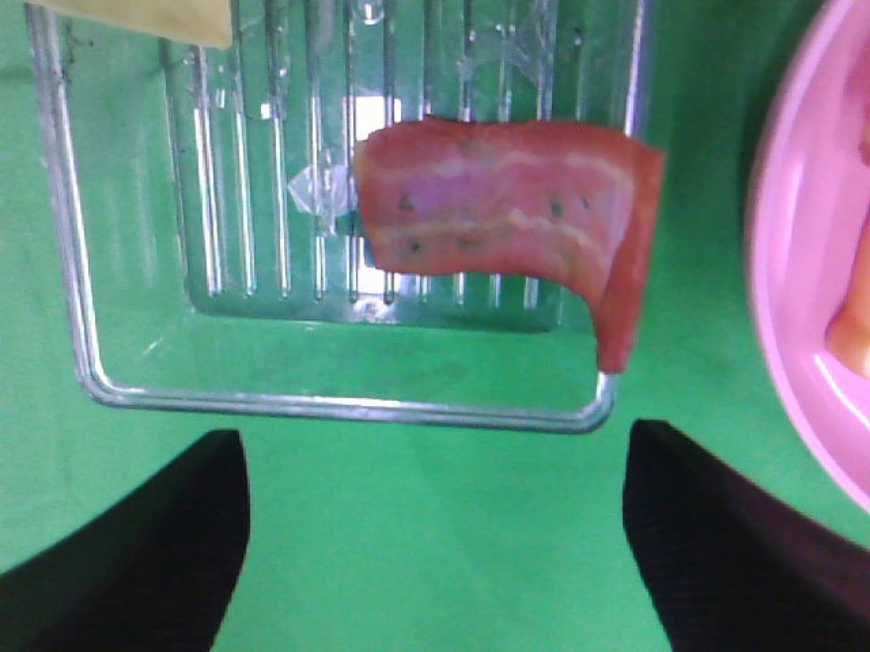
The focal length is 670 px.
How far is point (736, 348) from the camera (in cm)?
20.9
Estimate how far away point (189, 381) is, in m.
0.223
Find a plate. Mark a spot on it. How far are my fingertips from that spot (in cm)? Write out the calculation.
Where the fingertips would meet: at (431, 472), depth ≈ 12.1 cm
Plate: at (810, 177), depth ≈ 18.3 cm
Ahead = object depth - fingertip depth = 18.3 - 12.1 = 6.2 cm
Right of the fingertips ≈ 10.2 cm
Down from the fingertips ≈ -6.4 cm
Total distance = √(ahead² + right² + down²) = √(6.2² + 10.2² + (-6.4)²) = 13.5 cm
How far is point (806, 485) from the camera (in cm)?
22.1
